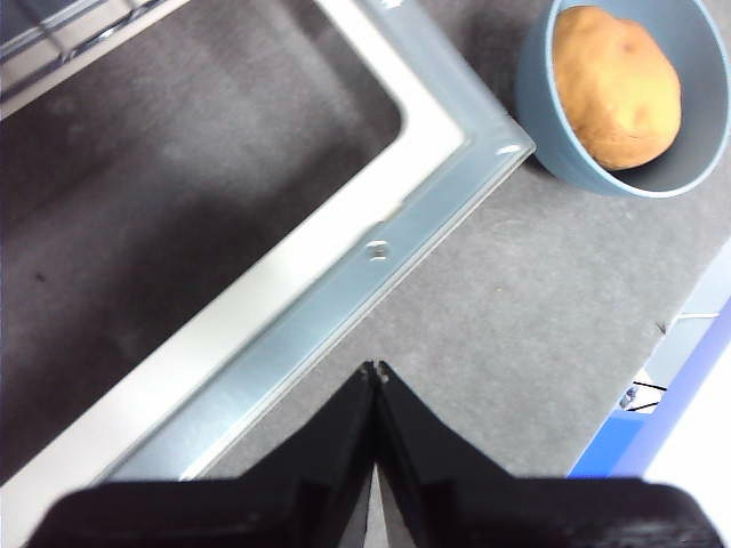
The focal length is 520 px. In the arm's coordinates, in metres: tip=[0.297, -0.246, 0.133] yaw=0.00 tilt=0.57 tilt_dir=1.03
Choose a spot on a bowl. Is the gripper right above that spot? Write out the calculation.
Bowl: pixel (681, 25)
Where the gripper would land: (309, 376)
Error right in the image ≈ 0.200 m
Error up in the image ≈ 0.181 m
Image right, in the arm's axes = (cos(yaw), sin(yaw)) = (cos(0.00), sin(0.00)) = (1.000, 0.000)
Image up, in the arm's axes = (-sin(yaw), cos(yaw)) = (0.000, 1.000)
Move = error right × image right + error up × image up = 0.200 × (1.000, 0.000) + 0.181 × (0.000, 1.000) = (0.200, 0.181) m
Goal = tip + move = (0.297, -0.246) + (0.200, 0.181) = (0.497, -0.065) m
Length of the move = √(0.200² + 0.181²) = 0.270 m
Lined up (within 0.02 m)? 0.270 ≥ 0.02, so no
